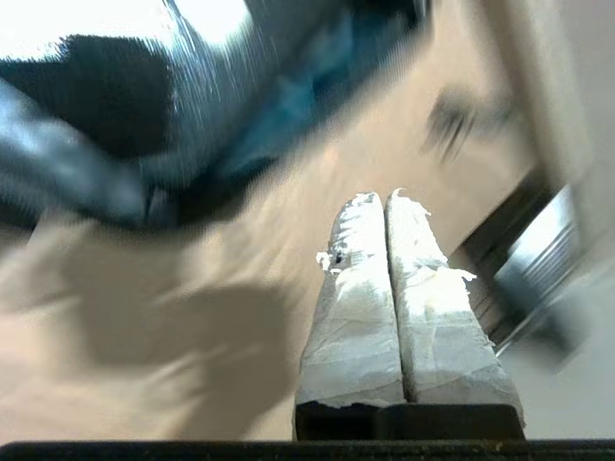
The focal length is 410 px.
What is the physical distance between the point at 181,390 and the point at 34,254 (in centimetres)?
19.8

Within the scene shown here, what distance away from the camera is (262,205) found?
0.416 m

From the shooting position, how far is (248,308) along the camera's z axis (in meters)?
0.449

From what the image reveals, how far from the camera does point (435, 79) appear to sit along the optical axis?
44.8 centimetres

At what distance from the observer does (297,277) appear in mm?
463

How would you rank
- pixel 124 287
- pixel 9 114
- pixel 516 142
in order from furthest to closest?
pixel 516 142 > pixel 124 287 > pixel 9 114

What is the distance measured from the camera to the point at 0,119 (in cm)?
18.5

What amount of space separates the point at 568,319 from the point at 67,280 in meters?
0.667

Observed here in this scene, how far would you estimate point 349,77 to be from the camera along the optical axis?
0.720 ft

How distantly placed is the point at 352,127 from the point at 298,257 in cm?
15.0

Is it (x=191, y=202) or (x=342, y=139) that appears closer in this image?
(x=191, y=202)

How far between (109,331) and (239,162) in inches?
10.05

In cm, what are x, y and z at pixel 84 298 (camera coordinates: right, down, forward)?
(-19.0, 5.8, 37.2)

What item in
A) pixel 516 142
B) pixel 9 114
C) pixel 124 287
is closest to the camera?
pixel 9 114

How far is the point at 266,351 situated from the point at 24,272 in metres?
0.245

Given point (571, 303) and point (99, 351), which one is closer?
point (99, 351)

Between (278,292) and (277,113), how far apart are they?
0.270 metres

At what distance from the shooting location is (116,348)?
0.400 meters

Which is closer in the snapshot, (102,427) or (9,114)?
(9,114)

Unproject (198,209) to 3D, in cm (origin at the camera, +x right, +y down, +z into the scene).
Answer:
(-5.7, -1.1, 22.3)

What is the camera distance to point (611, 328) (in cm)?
56.5

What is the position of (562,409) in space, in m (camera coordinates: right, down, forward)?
(0.355, 0.251, 0.538)

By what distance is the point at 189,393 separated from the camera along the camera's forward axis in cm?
45.0
